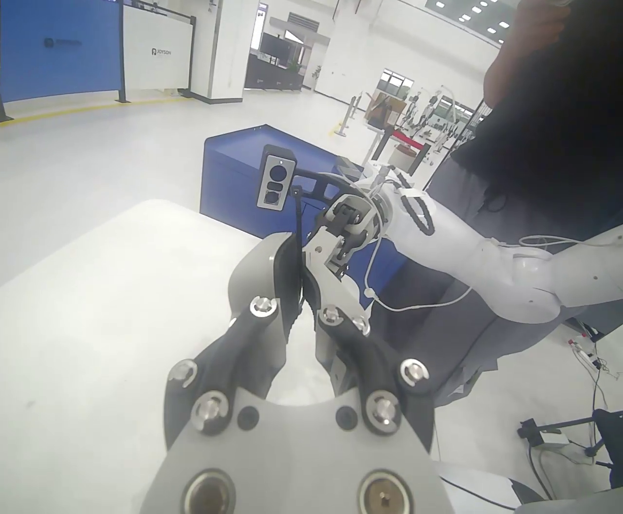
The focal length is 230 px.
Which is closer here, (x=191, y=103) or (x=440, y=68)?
(x=191, y=103)

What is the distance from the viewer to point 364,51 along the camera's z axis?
5184mm

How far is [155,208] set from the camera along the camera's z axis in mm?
574

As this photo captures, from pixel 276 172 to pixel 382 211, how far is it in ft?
0.440

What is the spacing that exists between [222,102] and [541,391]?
5468 millimetres

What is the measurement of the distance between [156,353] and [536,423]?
2.009m

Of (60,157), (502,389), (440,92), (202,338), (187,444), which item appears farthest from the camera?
(440,92)

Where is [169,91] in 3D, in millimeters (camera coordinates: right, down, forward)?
(-2244, -2786, 3764)

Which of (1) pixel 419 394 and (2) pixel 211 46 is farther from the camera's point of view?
(2) pixel 211 46

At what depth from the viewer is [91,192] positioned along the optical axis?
1517mm

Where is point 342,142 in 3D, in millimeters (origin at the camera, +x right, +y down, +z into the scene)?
(724, -2056, 4170)

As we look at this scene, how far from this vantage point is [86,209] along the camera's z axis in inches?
54.84

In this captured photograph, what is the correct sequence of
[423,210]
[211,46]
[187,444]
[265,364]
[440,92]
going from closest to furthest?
[187,444] → [265,364] → [423,210] → [211,46] → [440,92]

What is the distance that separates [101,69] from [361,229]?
12.738ft

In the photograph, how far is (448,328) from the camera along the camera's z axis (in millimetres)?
530

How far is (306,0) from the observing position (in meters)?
4.869

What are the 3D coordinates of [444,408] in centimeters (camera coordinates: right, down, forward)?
(74.4, 79.5, 117.2)

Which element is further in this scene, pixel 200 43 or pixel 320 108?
pixel 320 108

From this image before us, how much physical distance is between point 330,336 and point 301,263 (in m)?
0.049

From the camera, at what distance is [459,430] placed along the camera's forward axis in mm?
1093

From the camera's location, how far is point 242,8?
3333mm

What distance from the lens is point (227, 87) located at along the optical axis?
397.5 centimetres

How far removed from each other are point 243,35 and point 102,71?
2.358 meters
